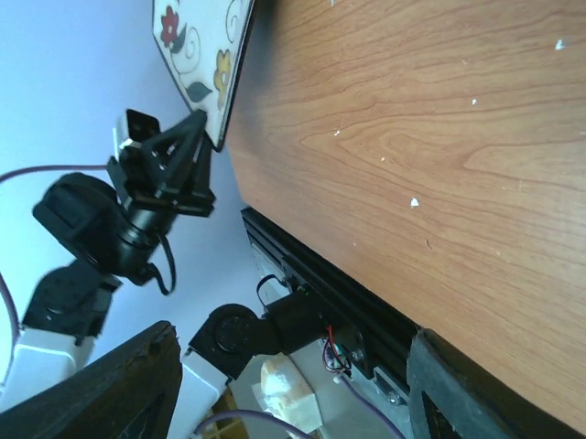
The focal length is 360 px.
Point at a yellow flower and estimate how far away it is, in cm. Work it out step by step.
Position in the image: (222, 59)
Edge pixels: (218, 105), (225, 51)
Apparent size = √((225 - 218)² + (105 - 51)²) = 54 px
Physical size ≈ 4.7 cm
Depth = focal length × physical size / apparent size = 360 × 4.7 / 54 = 31.3 cm
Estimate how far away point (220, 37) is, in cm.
29.7
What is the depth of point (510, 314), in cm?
17.3
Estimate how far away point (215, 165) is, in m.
0.648
